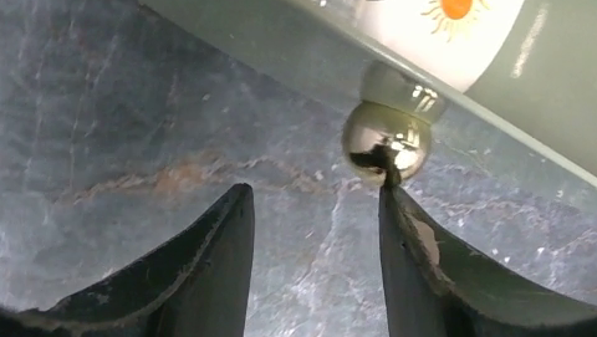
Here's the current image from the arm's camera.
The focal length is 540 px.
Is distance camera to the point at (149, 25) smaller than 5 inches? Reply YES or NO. NO
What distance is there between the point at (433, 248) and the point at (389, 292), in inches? I'd say 1.1 inches.
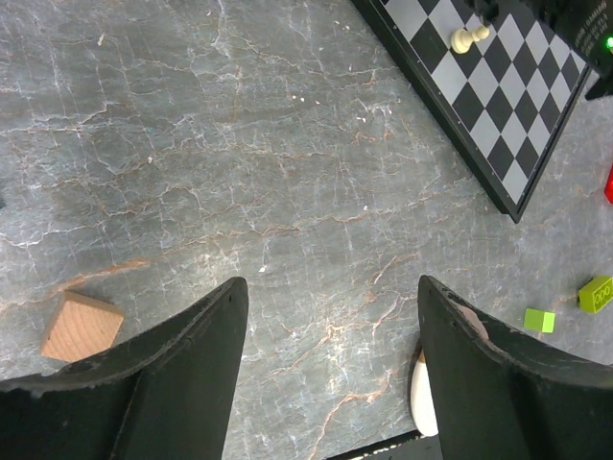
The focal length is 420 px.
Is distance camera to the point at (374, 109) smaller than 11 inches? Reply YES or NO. NO
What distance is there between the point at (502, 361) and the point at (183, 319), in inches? I'd say 2.8 inches.
